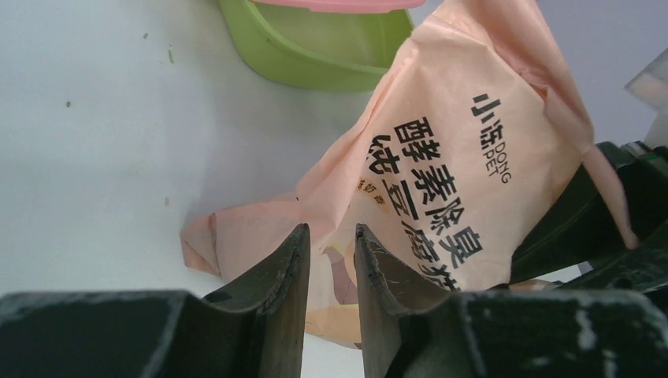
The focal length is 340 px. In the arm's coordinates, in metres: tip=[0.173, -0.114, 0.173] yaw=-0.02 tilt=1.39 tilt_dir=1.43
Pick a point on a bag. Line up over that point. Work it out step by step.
Bag: pixel (474, 127)
Spot straight below the gripper: (214, 291)
Gap right in the picture: about 0.065 m
Gap up in the picture: about 0.060 m
Picture right, in the arm's axes = (cos(yaw), sin(yaw)) = (cos(-0.02), sin(-0.02)) = (1.000, -0.020)
Picture up, in the arm's axes = (-sin(yaw), cos(yaw)) = (0.020, 1.000)
Move = gap right * picture right + gap up * picture up = 0.065 * (1.000, -0.020) + 0.060 * (0.020, 1.000) = (0.066, 0.059) m
Target = tip + move = (0.173, -0.114) + (0.066, 0.059) = (0.239, -0.055) m
Length of the move = sqrt(0.066^2 + 0.059^2) = 0.089 m
Lined up before moving (within 0.02 m)? 0.089 >= 0.02, so no
